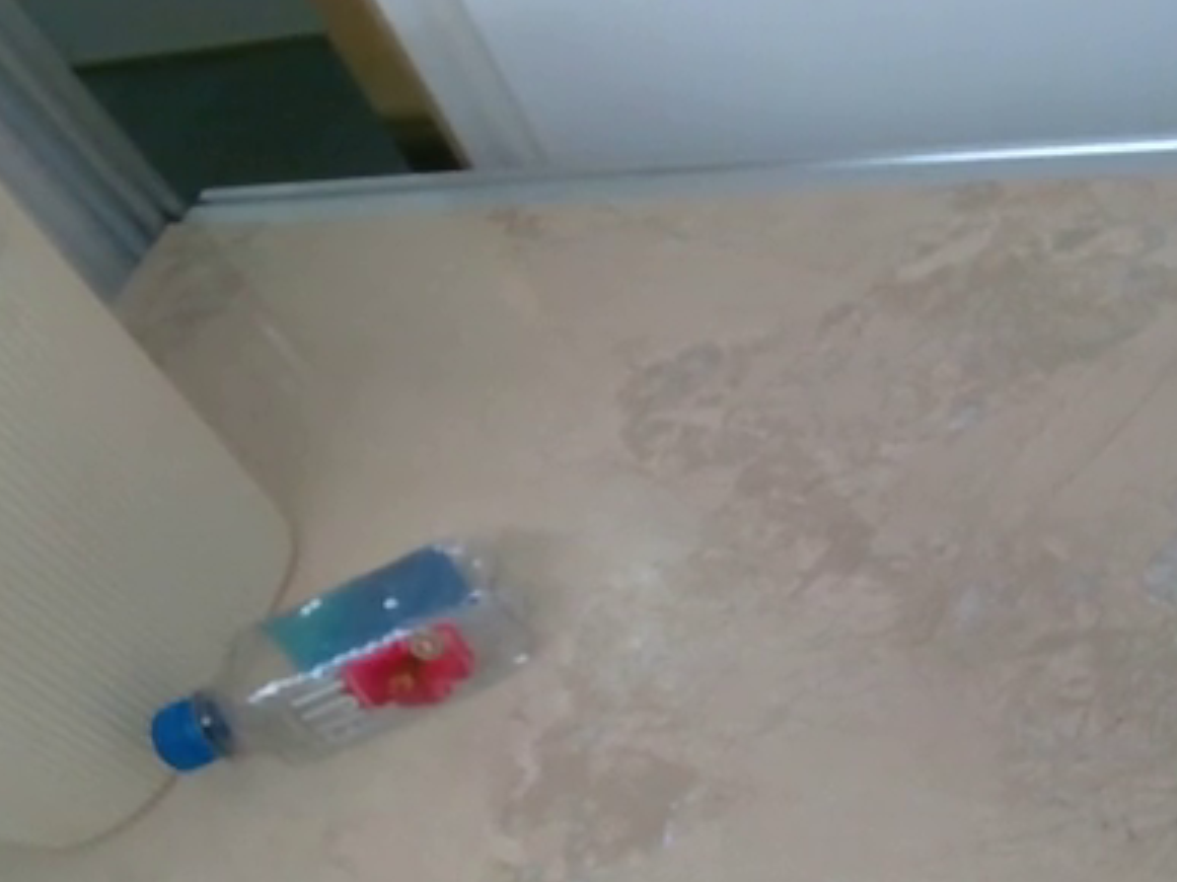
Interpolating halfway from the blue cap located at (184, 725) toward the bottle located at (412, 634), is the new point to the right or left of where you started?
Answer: Right
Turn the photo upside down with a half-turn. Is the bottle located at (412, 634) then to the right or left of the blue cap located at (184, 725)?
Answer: Left
